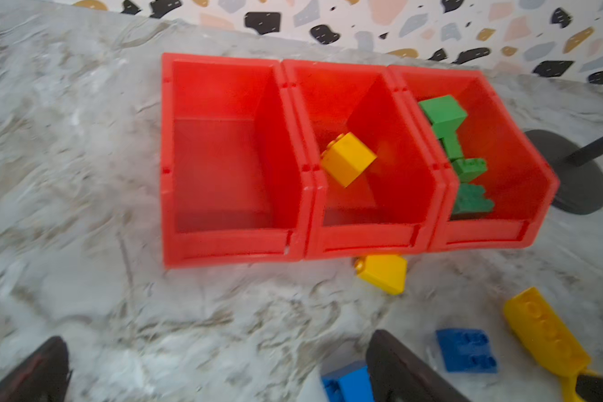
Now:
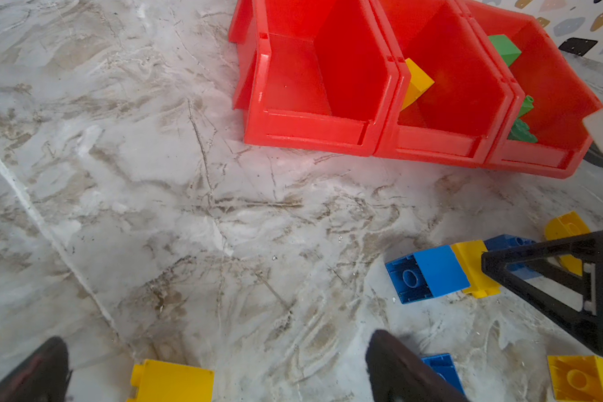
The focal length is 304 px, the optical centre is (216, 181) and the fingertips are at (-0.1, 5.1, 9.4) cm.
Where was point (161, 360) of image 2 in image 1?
out of view
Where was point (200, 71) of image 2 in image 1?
[132, 176]
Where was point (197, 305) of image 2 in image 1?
out of view
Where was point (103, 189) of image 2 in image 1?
[22, 334]
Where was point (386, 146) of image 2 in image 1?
[315, 249]
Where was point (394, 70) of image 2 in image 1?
[309, 181]
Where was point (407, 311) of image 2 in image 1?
out of view
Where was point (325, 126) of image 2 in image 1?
[245, 240]
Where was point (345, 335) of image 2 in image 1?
out of view
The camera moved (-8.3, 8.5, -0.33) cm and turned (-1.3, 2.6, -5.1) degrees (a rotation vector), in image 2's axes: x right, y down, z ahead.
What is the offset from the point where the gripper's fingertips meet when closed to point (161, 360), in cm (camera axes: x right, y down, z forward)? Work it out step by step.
Match in image 1: out of view, so can't triangulate
Depth ≈ 19.1 cm
Right of the camera ≈ -3.4 cm
Down from the camera ≈ 10.5 cm
From the fingertips = (right, down, depth) - fingertips = (-3.4, 10.5, 19.1) - (-0.1, 5.1, 9.4) = (-3.3, 5.4, 9.7) cm
Between the fingers? no
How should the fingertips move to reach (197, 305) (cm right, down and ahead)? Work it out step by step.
Match in image 1: out of view, so can't triangulate
Depth ≈ 21.0 cm
Right of the camera ≈ -1.3 cm
Down from the camera ≈ 8.0 cm
From the fingertips = (right, down, depth) - fingertips = (-1.3, 8.0, 21.0) - (-0.1, 5.1, 9.4) = (-1.2, 2.9, 11.6) cm
Between the fingers? no
